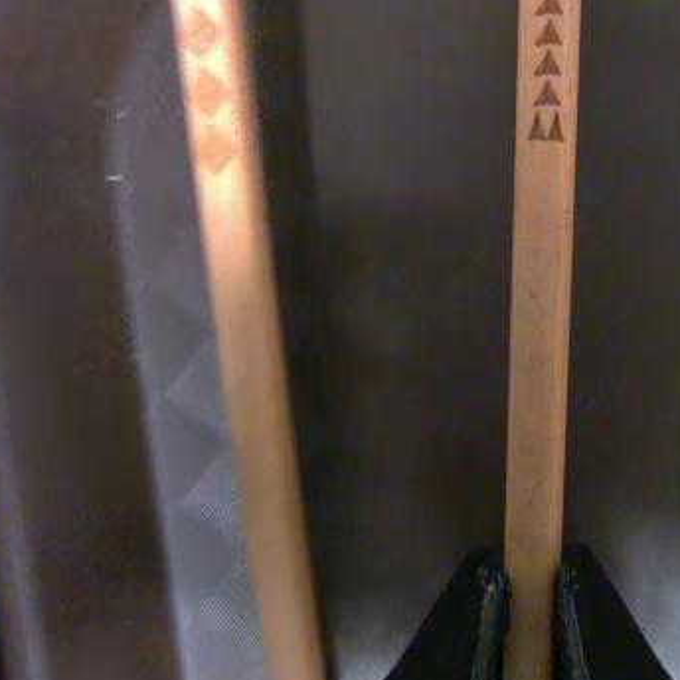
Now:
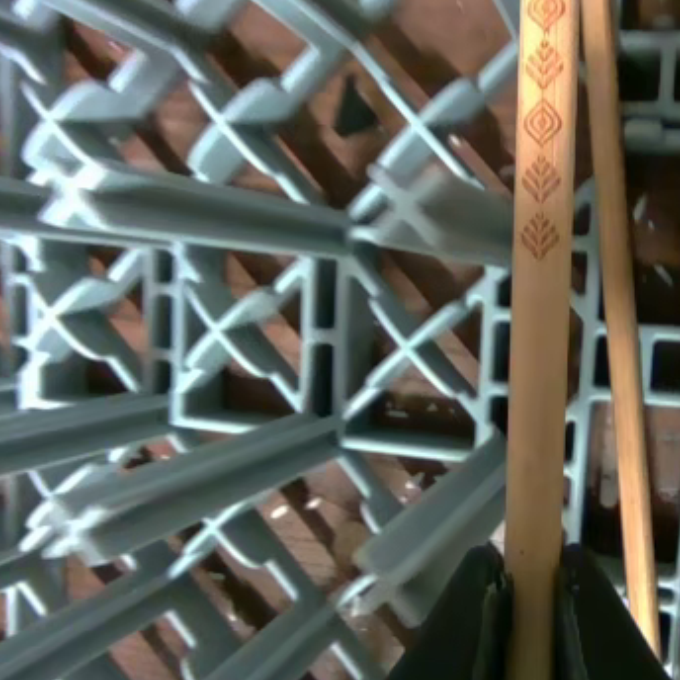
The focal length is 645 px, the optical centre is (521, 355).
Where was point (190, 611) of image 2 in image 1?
out of view
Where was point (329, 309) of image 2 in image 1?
out of view
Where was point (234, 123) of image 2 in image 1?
out of view
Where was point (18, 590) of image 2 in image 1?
out of view
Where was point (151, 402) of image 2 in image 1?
out of view
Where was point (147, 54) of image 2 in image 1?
out of view
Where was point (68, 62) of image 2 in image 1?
out of view
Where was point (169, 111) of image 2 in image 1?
out of view
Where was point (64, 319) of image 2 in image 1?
out of view
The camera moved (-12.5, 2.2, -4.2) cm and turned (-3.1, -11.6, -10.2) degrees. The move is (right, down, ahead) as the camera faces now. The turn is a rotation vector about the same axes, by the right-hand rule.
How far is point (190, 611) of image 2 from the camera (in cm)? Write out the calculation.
Match in image 1: out of view, so can't triangulate
Estimated depth ~ 18.9 cm
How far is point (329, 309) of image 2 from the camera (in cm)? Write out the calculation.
Match in image 1: out of view, so can't triangulate
Estimated depth ~ 16.9 cm
